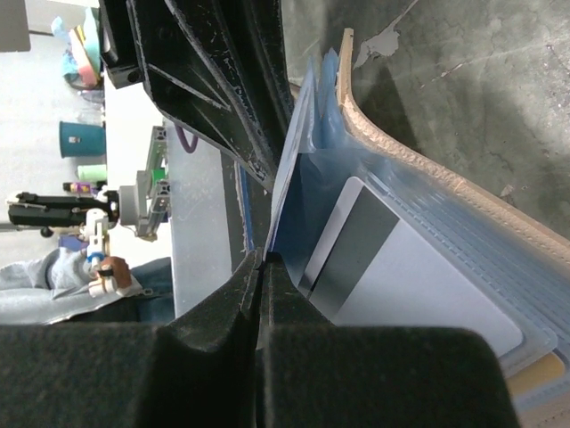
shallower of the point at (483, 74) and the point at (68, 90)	The point at (483, 74).
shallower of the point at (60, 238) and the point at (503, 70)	The point at (503, 70).
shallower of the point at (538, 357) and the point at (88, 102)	The point at (538, 357).
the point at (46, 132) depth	2.54 m.
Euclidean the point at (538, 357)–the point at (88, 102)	3.09 m.
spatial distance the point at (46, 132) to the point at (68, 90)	0.34 m.
